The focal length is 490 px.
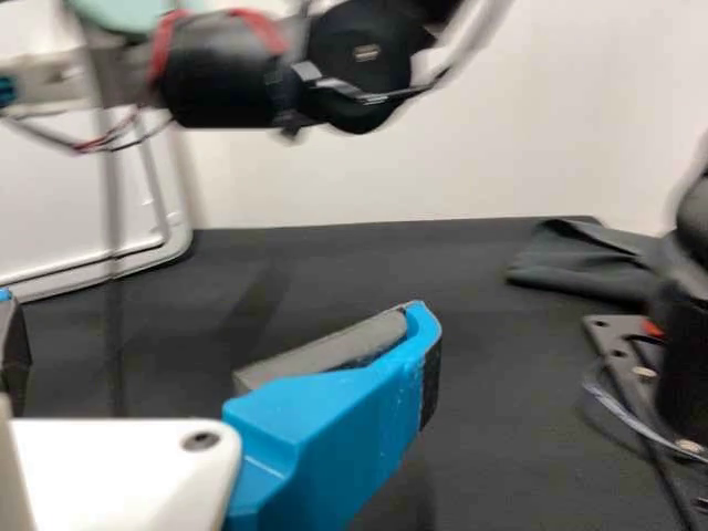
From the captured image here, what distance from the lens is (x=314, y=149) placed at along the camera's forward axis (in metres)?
0.696

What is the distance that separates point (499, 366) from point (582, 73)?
432 mm

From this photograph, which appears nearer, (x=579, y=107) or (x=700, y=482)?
(x=700, y=482)

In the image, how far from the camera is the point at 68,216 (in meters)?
0.577

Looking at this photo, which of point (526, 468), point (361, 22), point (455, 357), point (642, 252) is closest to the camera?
point (361, 22)

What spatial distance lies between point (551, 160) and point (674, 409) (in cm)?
44.9

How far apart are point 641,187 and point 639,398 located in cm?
44.9

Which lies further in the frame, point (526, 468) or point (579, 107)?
point (579, 107)

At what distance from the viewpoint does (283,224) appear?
2.450 feet

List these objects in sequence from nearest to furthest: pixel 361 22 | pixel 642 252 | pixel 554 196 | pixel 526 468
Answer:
pixel 361 22 < pixel 526 468 < pixel 642 252 < pixel 554 196

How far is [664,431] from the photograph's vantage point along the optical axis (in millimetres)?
296

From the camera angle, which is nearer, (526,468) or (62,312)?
(526,468)

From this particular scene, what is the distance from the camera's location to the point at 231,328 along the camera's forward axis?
47.8 centimetres

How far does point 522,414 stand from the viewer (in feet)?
1.098

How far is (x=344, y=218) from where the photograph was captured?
733mm

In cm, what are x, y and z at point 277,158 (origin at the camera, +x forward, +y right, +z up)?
(70.6, -10.6, 15.5)

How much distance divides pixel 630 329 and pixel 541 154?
334mm

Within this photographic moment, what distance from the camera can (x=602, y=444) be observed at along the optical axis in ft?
1.000

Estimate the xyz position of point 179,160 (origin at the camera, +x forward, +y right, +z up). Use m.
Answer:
(0.718, -0.247, 0.153)

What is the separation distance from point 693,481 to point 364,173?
528mm

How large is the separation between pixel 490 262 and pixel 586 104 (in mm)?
256

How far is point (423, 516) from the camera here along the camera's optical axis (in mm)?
269

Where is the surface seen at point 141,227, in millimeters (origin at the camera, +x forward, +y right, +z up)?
(626, -264, 50)
